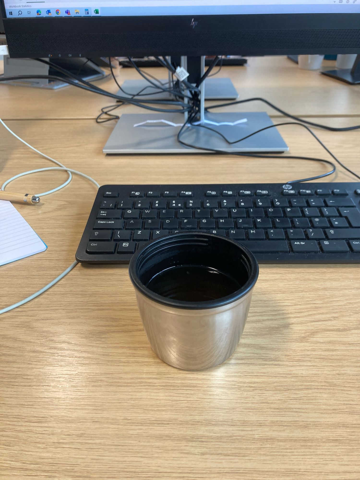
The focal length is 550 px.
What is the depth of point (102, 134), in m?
0.712
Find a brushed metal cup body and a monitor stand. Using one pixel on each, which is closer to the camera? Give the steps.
Brushed metal cup body: pixel (193, 319), depth ~ 36.3 cm
Monitor stand: pixel (170, 125), depth ~ 70.4 cm
Depths: 36.3 < 70.4
Answer: brushed metal cup body
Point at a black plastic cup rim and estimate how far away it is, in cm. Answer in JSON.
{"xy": [197, 240], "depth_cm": 41.4}
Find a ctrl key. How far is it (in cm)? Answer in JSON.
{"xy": [100, 247], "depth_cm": 47.8}
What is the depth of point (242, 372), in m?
0.394
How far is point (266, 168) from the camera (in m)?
0.606
